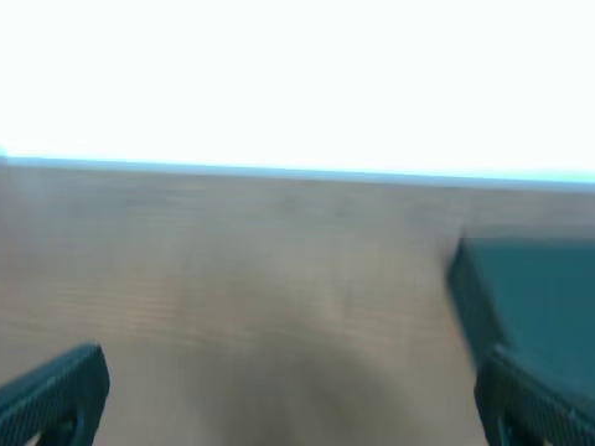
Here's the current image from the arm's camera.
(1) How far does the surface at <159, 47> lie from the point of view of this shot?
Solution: 0.58 metres.
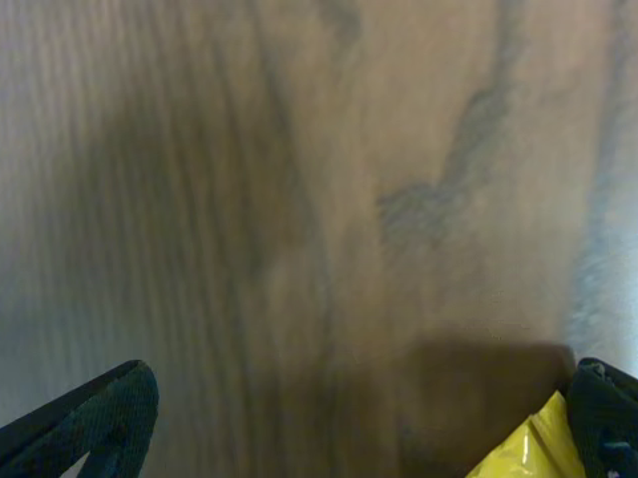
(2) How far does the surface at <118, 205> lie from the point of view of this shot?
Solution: 0.13 metres.
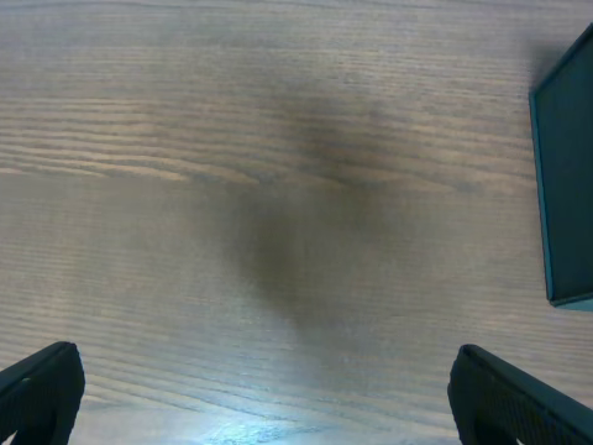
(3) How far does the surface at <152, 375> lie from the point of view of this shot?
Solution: 0.29 metres.
